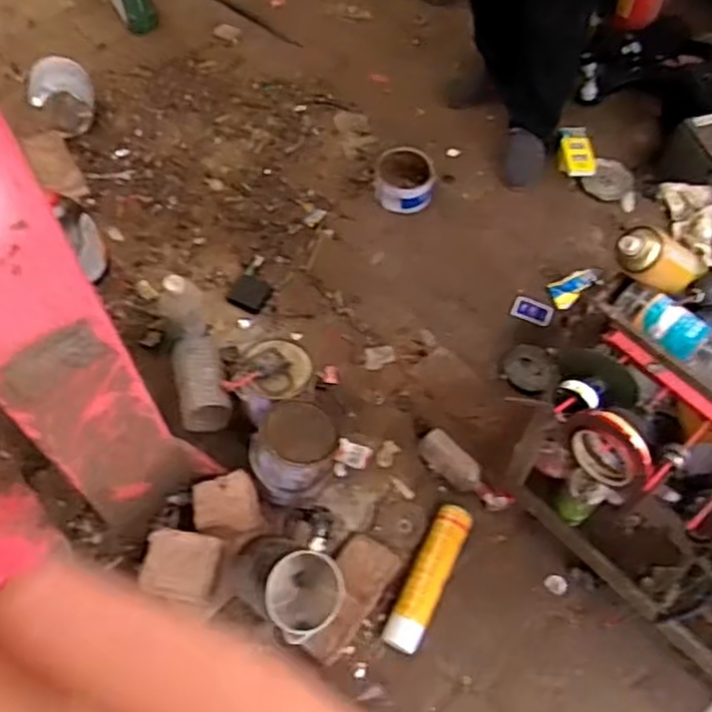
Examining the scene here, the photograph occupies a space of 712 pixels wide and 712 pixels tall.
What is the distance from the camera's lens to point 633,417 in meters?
0.869

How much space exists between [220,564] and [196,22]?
1674 mm

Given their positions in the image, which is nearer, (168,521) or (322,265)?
(168,521)

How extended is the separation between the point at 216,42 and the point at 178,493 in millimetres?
1440

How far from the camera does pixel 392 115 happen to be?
2.084 metres

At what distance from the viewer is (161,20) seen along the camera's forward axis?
2.282 meters

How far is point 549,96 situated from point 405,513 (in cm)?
110.2

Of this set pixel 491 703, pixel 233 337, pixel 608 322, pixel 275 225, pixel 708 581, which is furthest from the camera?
pixel 275 225

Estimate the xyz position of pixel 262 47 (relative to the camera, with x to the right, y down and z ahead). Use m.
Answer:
(-0.283, -0.940, 2.234)

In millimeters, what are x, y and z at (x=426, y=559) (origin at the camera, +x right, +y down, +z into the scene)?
(139, 399, 1479)

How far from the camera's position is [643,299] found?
89.5 cm

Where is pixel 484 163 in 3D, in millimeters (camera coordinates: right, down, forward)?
(348, -524, 1983)

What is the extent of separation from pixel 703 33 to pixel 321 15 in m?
1.181

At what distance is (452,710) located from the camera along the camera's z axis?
1414 mm

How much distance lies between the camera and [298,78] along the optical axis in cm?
216.2

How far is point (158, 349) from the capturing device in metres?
1.724

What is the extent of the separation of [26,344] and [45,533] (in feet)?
2.231

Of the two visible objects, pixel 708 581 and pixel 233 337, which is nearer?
pixel 708 581

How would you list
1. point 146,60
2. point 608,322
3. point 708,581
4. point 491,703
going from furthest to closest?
point 146,60, point 491,703, point 708,581, point 608,322

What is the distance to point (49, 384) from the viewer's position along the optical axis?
104.9 centimetres

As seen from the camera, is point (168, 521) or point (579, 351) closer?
point (579, 351)

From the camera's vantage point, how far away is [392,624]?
1.424 meters

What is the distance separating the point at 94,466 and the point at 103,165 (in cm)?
106.5
